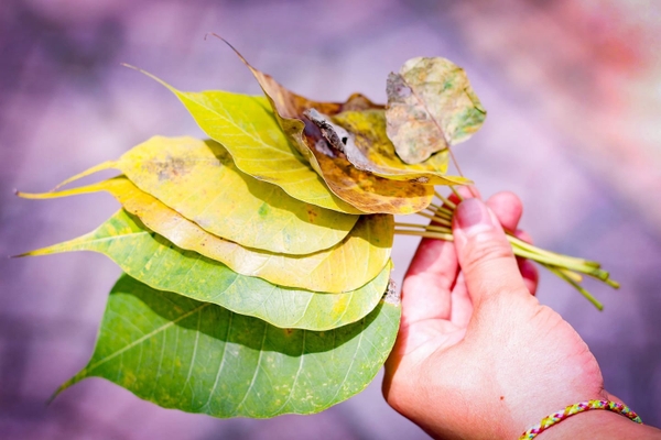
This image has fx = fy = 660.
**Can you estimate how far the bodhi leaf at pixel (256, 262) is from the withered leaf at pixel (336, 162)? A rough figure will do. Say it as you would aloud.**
seven centimetres

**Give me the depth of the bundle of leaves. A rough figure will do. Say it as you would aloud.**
thirty-four centimetres

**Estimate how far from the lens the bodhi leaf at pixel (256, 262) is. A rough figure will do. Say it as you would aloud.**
thirty-four centimetres

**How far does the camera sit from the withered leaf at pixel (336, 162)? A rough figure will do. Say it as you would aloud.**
thirty-seven centimetres

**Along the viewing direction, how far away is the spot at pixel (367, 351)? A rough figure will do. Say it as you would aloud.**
thirty-five centimetres

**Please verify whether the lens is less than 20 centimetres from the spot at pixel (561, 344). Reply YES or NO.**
NO

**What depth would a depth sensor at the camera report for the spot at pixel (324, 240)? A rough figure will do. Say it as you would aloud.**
thirty-four centimetres

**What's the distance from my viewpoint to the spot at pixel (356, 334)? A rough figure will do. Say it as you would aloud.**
thirty-six centimetres

